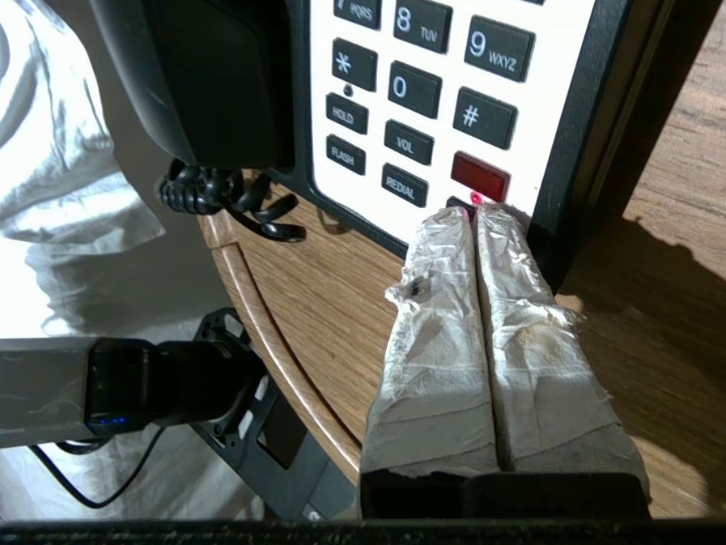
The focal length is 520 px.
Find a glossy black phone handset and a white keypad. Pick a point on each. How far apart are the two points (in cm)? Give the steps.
Glossy black phone handset: pixel (205, 59), depth ≈ 14.2 cm
White keypad: pixel (406, 123), depth ≈ 13.5 cm
Gap across the image ≈ 5.8 cm
Depth gap = 14.2 - 13.5 = 0.7 cm
Total distance = sqrt(gap across the image^2 + depth gap^2) = sqrt(5.8^2 + 0.7^2) = 5.8 cm
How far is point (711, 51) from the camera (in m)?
0.109
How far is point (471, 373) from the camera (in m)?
0.081
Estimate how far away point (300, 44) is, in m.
0.146
